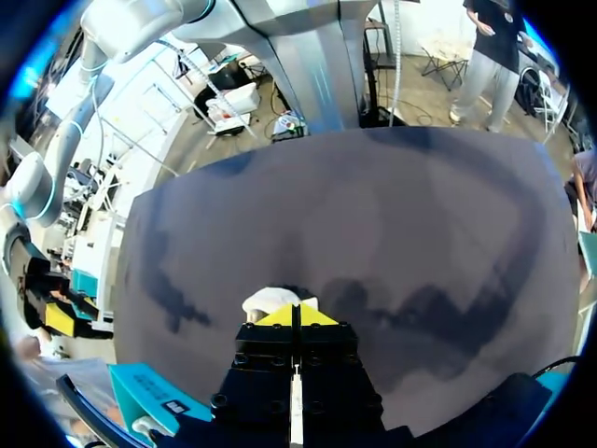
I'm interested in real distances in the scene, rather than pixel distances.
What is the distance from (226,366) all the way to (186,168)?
2.159m

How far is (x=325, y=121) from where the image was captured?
2.252ft

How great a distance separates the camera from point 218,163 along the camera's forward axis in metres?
0.506

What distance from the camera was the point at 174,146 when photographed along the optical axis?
226.7cm

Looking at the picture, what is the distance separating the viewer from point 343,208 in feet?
1.130

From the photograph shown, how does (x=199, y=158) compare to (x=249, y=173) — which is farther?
(x=199, y=158)

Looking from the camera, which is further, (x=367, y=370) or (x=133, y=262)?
(x=133, y=262)

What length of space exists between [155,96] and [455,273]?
3.636 metres

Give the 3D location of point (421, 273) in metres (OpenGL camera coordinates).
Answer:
(0.197, -0.071, -0.265)

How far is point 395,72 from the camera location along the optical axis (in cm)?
147.9

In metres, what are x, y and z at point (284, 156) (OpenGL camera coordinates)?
(-0.031, 0.166, -0.433)

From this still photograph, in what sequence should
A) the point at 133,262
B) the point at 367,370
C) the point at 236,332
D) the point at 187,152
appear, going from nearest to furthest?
the point at 367,370 → the point at 236,332 → the point at 133,262 → the point at 187,152

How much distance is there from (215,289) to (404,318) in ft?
1.167

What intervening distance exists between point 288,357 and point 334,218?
0.292m

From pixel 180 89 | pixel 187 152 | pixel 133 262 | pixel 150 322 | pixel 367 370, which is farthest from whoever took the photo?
pixel 187 152

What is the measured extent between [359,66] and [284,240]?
668mm

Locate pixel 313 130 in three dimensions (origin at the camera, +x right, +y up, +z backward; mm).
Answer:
(71, 420, -770)

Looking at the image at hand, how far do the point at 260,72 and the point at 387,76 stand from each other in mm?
1663

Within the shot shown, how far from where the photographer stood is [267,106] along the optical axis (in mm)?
1816

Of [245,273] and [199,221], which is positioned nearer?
[245,273]

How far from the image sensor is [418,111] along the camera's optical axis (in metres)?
1.221

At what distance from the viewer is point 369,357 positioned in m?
0.245

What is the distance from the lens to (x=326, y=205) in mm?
357
